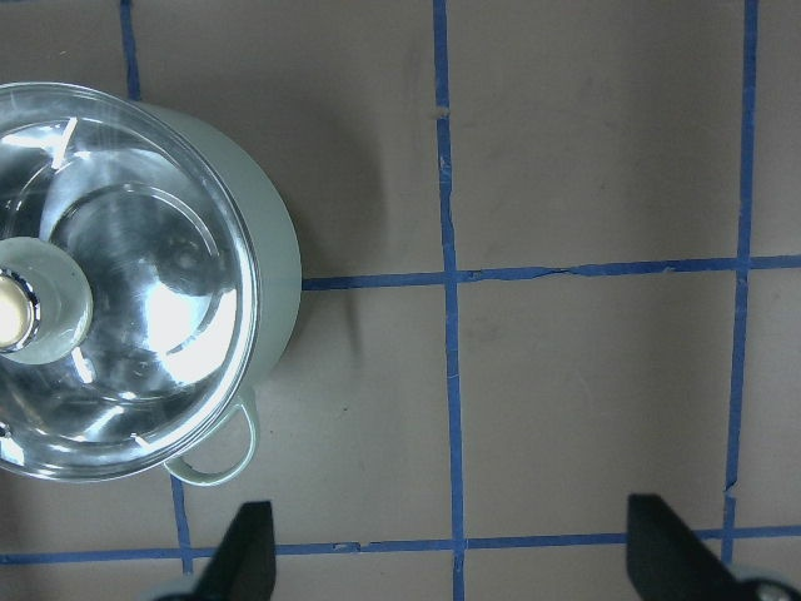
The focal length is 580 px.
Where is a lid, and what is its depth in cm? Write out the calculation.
Pixel: (102, 182)
Opposite edges: (128, 103), (128, 472)
Span in pixels = 472 − 103 = 369 px
Real span ≈ 22.3 cm
Distance from the camera = focal length × real span ÷ span in pixels = 580 × 22.3 ÷ 369 = 35.1 cm
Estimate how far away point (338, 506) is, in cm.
51.0
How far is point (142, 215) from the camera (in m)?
0.39
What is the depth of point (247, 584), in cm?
12.1
